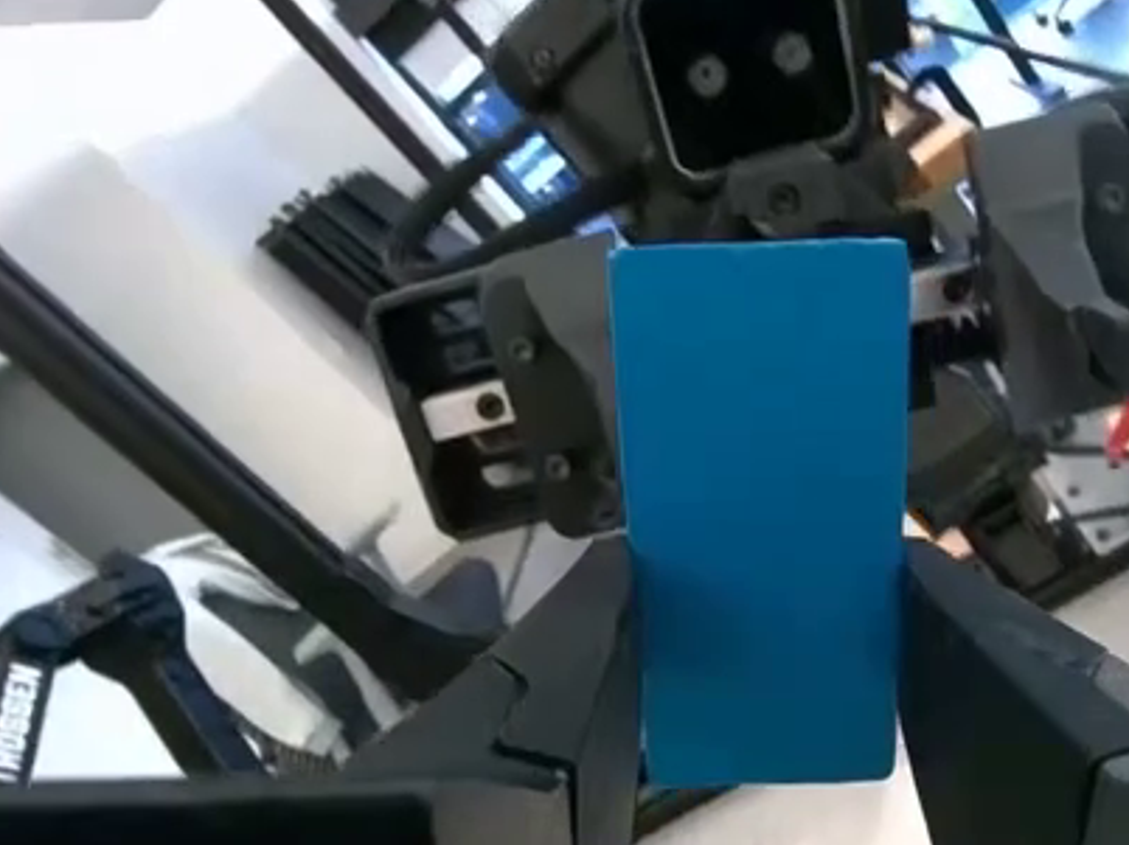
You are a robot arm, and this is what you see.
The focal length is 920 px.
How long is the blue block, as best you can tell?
5.7 cm
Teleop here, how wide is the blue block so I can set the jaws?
2.8 cm
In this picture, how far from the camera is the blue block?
9.1 cm
